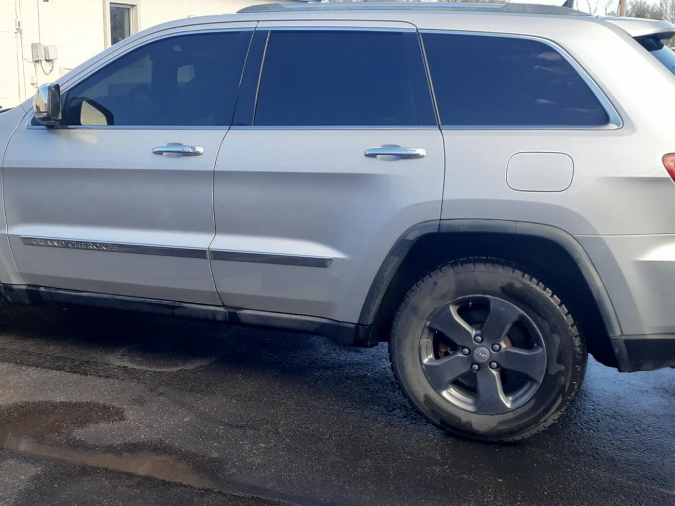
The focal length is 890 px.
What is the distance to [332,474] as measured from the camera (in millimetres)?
3549

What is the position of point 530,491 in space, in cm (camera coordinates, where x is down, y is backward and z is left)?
(92, -348, -74)

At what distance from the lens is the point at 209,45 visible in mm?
4267

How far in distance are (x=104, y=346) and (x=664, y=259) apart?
3.03 meters

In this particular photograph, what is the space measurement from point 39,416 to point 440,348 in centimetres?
185

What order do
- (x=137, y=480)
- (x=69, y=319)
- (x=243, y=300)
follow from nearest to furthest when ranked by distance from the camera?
(x=137, y=480) → (x=243, y=300) → (x=69, y=319)

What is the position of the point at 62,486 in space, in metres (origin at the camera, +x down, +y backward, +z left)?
(0.90, -3.37, 1.06)

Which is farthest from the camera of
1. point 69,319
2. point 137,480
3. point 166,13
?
point 166,13

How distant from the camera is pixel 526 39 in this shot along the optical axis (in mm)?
3716

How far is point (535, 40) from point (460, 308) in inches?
45.2

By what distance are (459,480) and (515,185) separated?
3.90 feet

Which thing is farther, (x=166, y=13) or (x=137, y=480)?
(x=166, y=13)

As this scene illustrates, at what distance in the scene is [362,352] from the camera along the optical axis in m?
5.09

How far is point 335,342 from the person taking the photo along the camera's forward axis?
4.09m

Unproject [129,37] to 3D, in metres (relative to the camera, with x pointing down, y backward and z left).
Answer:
(-1.09, -4.44, 1.05)

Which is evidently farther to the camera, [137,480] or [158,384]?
[158,384]

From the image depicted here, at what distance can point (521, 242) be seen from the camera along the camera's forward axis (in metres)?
3.75

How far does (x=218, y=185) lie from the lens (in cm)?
403

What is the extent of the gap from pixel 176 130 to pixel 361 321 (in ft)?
4.12

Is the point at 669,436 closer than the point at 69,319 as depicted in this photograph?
Yes

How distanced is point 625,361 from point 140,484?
2006mm

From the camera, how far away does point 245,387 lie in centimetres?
446

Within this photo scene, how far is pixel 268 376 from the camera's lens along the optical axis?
4.63m
